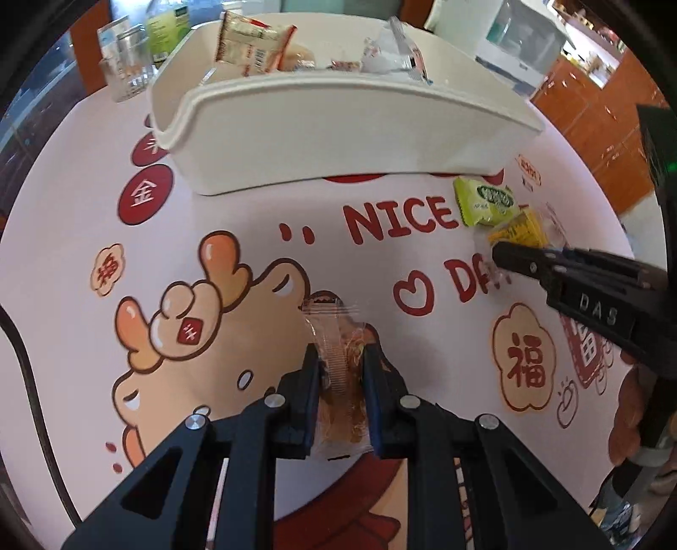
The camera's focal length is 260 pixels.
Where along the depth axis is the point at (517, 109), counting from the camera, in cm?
17
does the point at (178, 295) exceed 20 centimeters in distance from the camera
no
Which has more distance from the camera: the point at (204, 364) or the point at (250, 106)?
point at (204, 364)
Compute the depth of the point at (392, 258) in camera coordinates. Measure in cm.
16
